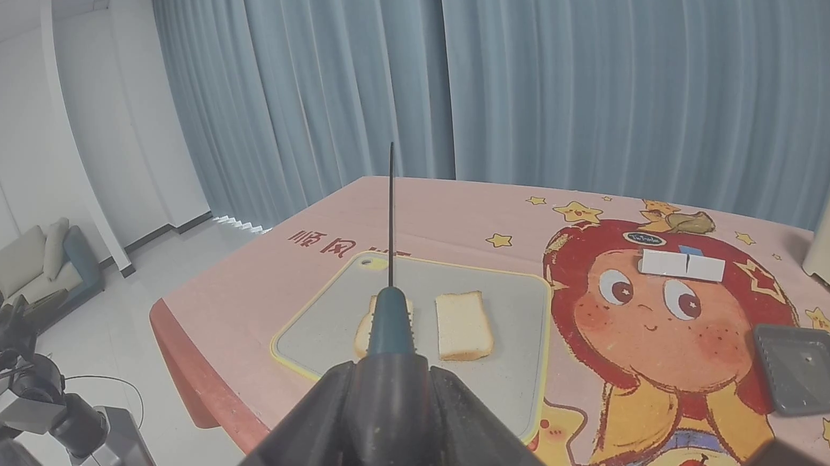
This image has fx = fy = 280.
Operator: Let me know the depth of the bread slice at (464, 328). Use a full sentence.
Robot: The depth of the bread slice at (464, 328) is 23.9 cm.
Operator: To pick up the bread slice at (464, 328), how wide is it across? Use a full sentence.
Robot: The span of the bread slice at (464, 328) from edge to edge is 4.8 cm.
